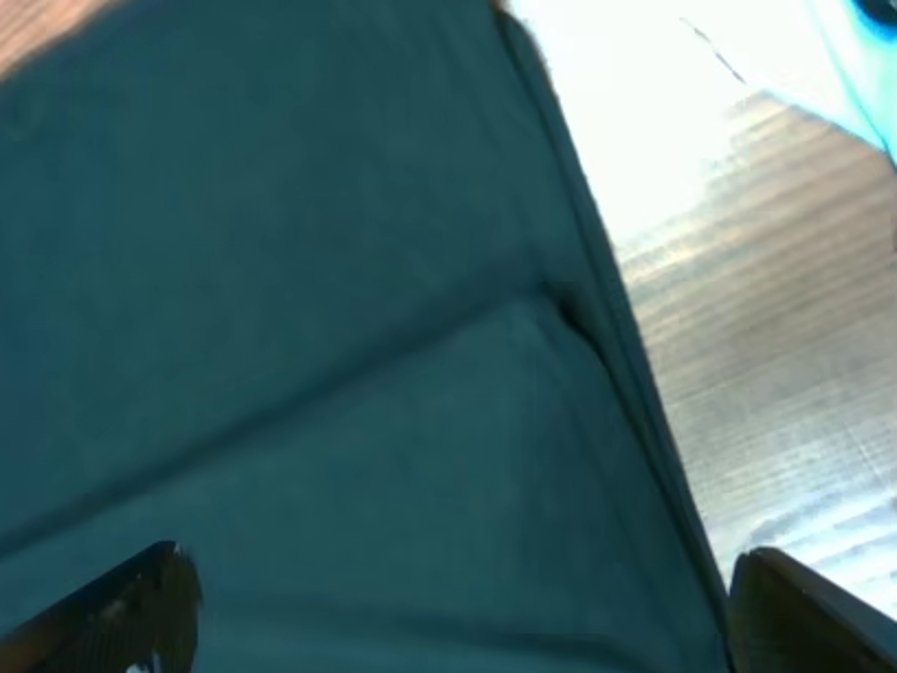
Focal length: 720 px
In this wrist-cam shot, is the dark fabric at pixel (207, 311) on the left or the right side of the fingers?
I'm going with left.
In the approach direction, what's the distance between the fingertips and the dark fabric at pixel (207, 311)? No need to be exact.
Looks like 8 in.
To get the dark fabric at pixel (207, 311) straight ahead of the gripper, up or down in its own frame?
Move the gripper down.
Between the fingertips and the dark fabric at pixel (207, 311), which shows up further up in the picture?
In the picture, the dark fabric at pixel (207, 311) appears further up.
